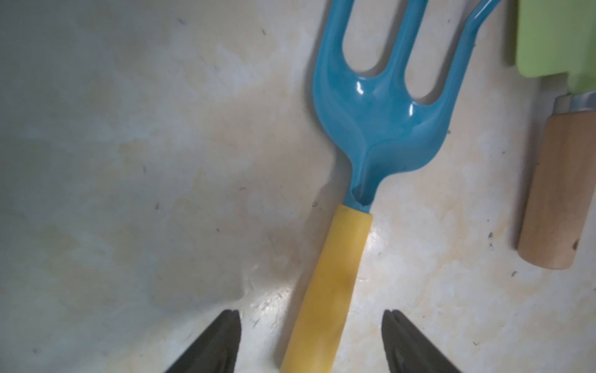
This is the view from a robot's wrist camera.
Query: Estimate the camera's range to the spot at [97, 247].
Result: about 8.6 centimeters
Query: Where in the image can you see a blue fork?
Result: [381, 123]
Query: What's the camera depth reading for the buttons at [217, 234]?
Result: not in the image
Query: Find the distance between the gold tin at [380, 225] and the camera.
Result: no gold tin in view
